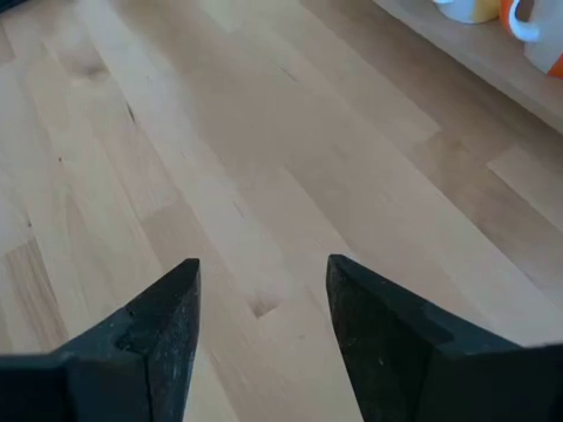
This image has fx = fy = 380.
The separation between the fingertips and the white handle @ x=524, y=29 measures 31.1 centimeters.
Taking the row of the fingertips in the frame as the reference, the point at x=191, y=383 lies below it.
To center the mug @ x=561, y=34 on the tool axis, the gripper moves 22.6 centimeters right and 7.9 centimeters up.
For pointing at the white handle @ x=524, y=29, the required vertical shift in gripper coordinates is up.
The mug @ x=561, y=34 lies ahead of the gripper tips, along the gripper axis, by 20.1 centimeters.
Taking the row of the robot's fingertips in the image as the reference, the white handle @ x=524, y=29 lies above it.
